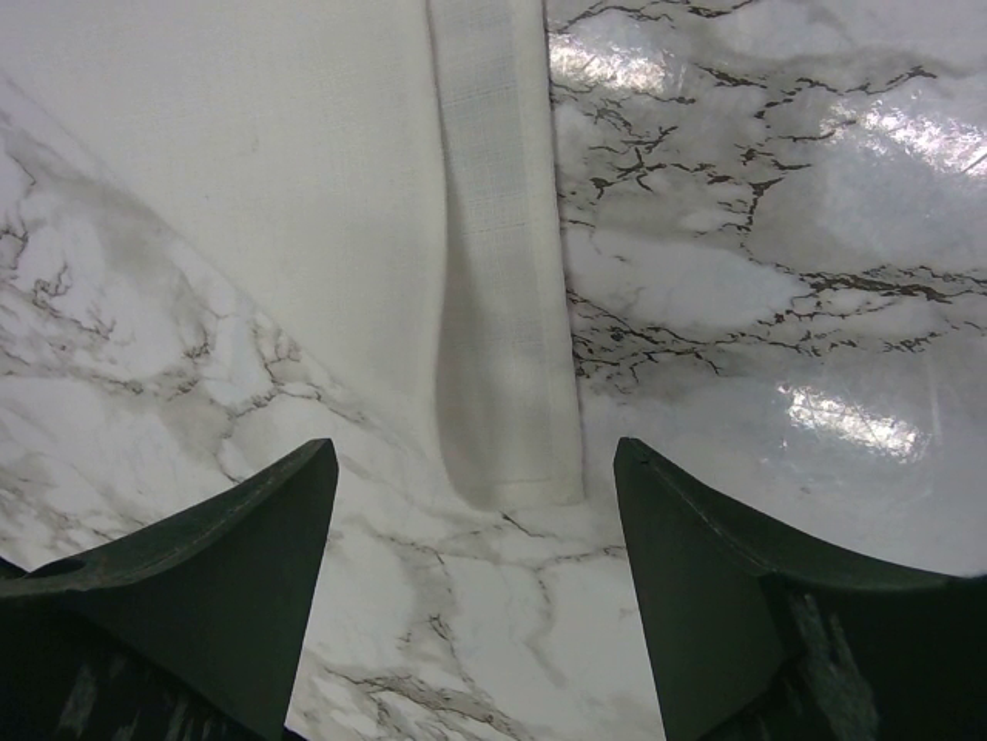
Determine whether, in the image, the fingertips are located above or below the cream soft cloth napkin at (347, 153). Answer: below
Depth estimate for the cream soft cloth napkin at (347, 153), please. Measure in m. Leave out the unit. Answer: 0.194
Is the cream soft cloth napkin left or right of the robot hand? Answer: left
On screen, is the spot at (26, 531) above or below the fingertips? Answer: below
